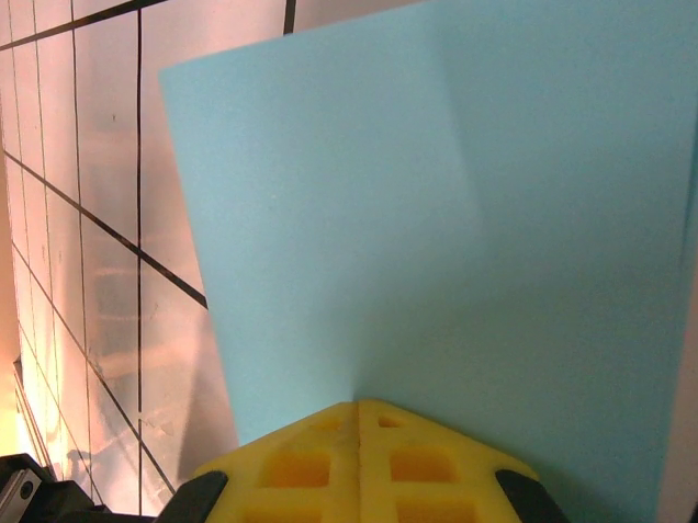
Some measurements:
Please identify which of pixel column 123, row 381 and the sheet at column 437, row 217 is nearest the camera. the sheet at column 437, row 217
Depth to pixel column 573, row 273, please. 6.1cm
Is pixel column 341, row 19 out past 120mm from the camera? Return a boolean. false
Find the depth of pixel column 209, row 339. 15.1cm
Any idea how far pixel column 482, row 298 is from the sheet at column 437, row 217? 1.5cm
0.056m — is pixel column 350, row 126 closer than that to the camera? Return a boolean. false
